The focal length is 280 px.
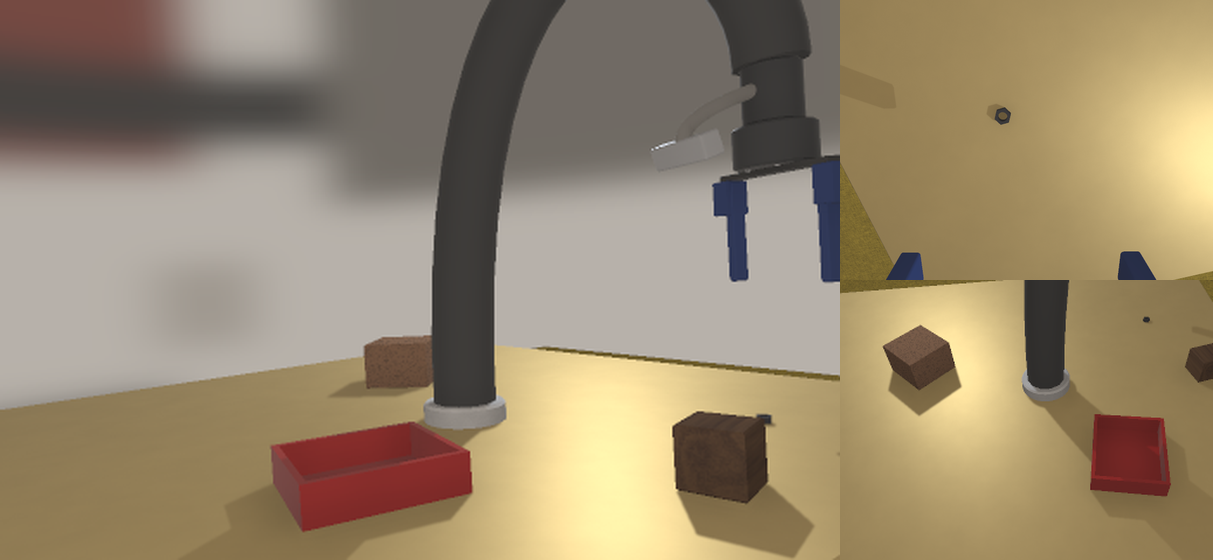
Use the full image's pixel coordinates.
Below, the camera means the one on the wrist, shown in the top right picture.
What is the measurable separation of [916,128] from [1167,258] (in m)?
0.290

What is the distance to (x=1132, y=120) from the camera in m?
0.257

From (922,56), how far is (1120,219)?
0.243m

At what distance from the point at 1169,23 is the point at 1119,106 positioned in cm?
7.5

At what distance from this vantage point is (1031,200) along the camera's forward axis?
27.9 cm

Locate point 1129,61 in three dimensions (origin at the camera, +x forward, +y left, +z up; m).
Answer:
(0.241, -0.087, 0.066)

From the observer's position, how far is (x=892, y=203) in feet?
0.901

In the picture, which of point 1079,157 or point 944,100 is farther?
point 1079,157

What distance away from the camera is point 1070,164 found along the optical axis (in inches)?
10.56

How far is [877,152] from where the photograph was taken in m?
0.258

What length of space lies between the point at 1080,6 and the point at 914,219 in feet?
0.817

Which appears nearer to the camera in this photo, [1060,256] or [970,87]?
[970,87]

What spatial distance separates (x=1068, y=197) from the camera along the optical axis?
10.99 inches

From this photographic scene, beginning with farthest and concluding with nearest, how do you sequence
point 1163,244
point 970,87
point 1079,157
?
point 1163,244, point 1079,157, point 970,87

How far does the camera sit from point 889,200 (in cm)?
27.4

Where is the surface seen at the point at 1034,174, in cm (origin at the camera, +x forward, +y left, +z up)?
(27.0, -0.8, -3.3)

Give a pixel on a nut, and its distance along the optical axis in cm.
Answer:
(1000, 120), 24.7 cm

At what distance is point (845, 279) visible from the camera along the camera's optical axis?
123.1 cm
